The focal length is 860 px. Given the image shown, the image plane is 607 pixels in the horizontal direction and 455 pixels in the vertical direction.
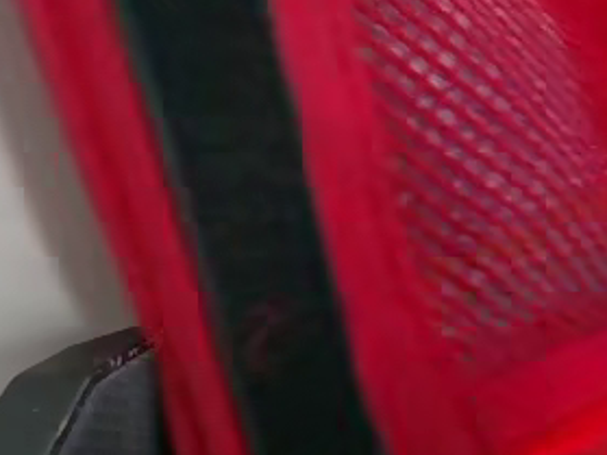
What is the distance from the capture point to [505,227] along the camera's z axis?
0.124 metres

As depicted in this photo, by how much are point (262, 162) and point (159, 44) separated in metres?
0.016

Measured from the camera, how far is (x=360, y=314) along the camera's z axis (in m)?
0.100

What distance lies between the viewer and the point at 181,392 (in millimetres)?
85

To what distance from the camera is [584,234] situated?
0.136 m

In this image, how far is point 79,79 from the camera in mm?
92

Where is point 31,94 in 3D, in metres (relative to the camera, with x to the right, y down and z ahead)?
(-0.030, -0.014, 0.099)

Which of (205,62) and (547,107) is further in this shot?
(547,107)

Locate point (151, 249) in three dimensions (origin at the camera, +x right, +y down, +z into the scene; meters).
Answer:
(-0.015, 0.002, 0.089)

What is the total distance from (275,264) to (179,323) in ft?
0.046

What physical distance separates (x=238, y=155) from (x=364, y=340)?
0.084 ft

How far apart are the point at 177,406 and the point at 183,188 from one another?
2.2 cm

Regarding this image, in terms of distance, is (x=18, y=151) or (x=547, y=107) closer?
(x=18, y=151)

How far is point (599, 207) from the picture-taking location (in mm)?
142

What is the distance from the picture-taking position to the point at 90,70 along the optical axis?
9.2 centimetres

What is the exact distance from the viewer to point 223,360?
0.285 ft

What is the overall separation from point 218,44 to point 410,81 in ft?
0.117

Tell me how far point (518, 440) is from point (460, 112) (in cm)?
4.9

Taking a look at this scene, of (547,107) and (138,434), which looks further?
(547,107)

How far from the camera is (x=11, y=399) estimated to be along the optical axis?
0.256 feet

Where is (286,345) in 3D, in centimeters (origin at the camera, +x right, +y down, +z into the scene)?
(-0.2, 1.3, 9.3)
